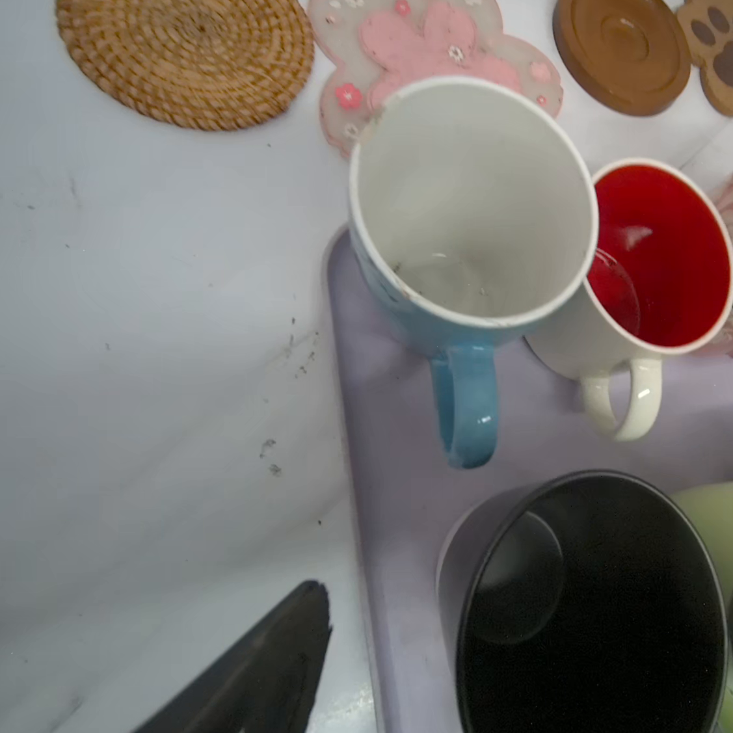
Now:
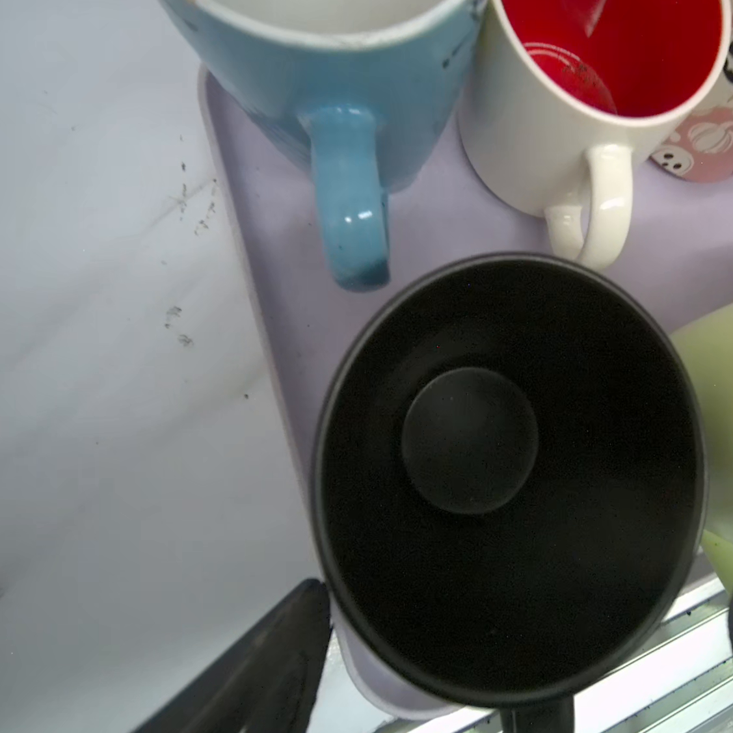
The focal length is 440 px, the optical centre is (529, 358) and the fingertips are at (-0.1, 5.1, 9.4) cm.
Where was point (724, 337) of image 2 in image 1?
[731, 515]
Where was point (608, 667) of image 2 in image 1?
out of view
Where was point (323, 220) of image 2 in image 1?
[454, 419]
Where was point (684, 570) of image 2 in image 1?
[709, 723]
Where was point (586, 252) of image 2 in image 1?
[622, 429]
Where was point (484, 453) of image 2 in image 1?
[519, 590]
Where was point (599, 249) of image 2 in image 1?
[634, 427]
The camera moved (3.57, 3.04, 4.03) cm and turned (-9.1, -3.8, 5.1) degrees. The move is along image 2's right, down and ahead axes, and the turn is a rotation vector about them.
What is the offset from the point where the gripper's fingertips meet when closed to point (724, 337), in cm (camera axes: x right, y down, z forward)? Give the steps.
In image 1: (731, 515)
Lens distortion: small, but non-square pixels can throw off triangulation
Estimated depth ≈ 12.8 cm
Right of the camera = (x - centre x) × depth / focal length = (724 - 529) × 12.8 / 440 = 5.7 cm
Down from the camera = (y - centre y) × depth / focal length = (337 - 358) × 12.8 / 440 = -0.6 cm
Offset = (right, down, depth) - fingertips = (5.7, -0.6, 12.8) - (-0.1, 5.1, 9.4) = (5.8, -5.7, 3.4) cm
Is that point where the fingertips would close? no
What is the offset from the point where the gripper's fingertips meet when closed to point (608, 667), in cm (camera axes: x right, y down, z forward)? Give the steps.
In image 1: out of view, so can't triangulate
Estimated depth ≈ 9.2 cm
Right of the camera ≈ 1.6 cm
Down from the camera ≈ 6.1 cm
Offset = (right, down, depth) - fingertips = (1.6, 6.1, 9.2) - (-0.1, 5.1, 9.4) = (1.7, 1.0, -0.2) cm
Is that point where the fingertips would close? yes
